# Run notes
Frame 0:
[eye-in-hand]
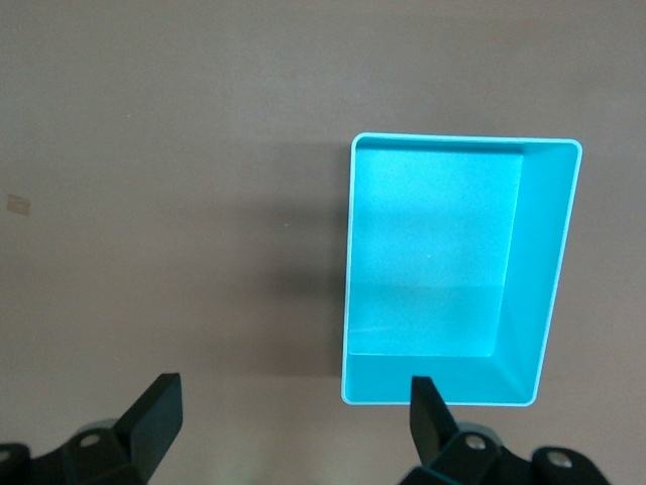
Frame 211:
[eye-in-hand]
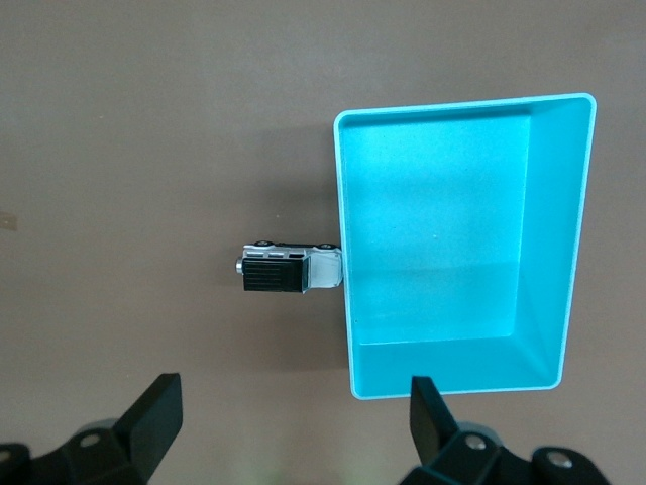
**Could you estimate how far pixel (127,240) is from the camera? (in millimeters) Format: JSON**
{"value_mm": 504}

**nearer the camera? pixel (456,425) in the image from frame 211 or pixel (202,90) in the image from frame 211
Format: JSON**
{"value": "pixel (456,425) in the image from frame 211"}

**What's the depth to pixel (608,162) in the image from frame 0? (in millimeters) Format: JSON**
{"value_mm": 503}

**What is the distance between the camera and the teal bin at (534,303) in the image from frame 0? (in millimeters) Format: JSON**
{"value_mm": 474}

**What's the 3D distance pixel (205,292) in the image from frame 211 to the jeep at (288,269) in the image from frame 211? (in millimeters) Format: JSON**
{"value_mm": 138}

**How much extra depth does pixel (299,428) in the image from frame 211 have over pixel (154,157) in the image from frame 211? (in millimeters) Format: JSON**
{"value_mm": 119}

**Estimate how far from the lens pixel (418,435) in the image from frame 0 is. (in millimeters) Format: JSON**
{"value_mm": 135}

